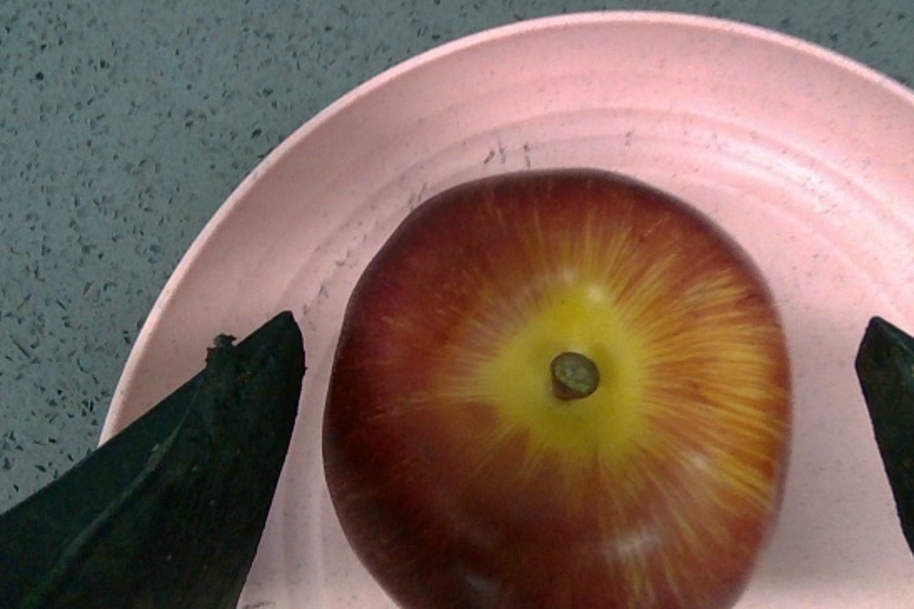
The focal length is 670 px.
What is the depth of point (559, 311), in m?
0.091
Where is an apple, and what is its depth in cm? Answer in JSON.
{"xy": [557, 412], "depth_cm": 8.6}
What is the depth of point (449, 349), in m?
0.090
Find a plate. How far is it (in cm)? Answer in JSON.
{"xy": [869, 207], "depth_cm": 16.5}
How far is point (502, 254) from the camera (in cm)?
9.5
